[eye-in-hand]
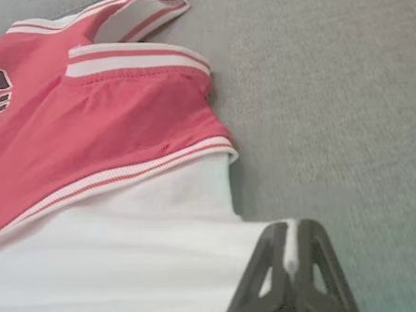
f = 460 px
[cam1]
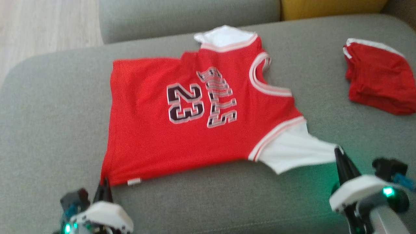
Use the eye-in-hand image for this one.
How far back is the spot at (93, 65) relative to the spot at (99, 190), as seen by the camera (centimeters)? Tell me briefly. That's about 6.6 cm.
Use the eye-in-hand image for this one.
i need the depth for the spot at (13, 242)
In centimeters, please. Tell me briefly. 17.9 cm from the camera.
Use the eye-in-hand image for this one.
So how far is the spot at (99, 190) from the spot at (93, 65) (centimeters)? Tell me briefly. That's roughly 8.8 cm.
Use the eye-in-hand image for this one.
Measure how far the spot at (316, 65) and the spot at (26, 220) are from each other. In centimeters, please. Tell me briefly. It's about 14.4 cm.
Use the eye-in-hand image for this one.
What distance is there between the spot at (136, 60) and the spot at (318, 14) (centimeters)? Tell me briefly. I get 10.5 cm.
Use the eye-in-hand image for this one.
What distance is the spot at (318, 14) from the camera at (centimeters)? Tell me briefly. Depth: 26.3 cm.
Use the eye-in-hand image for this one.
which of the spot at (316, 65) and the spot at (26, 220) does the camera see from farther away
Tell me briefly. The spot at (316, 65) is farther.
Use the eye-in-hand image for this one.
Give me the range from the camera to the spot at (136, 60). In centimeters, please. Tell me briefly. About 24.1 cm from the camera.
